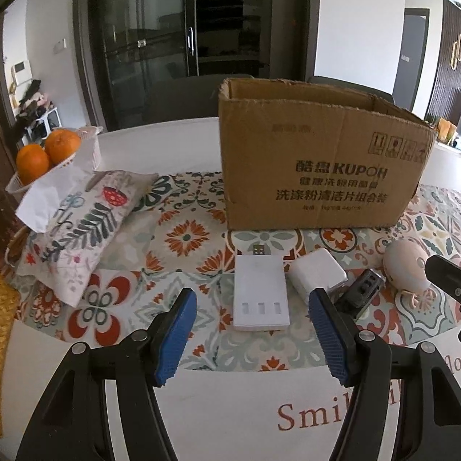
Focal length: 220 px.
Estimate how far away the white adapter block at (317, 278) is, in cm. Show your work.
True size ~ 4.7 cm
Edges: (297, 292), (339, 264)
Apparent size = sqrt((339 - 297)**2 + (292 - 264)**2) = 50 px
Distance = focal length * true size / apparent size = 220 * 4.7 / 50 = 20.7 cm
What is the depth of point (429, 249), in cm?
24.5
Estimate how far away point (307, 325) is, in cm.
18.8
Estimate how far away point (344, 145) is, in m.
0.176
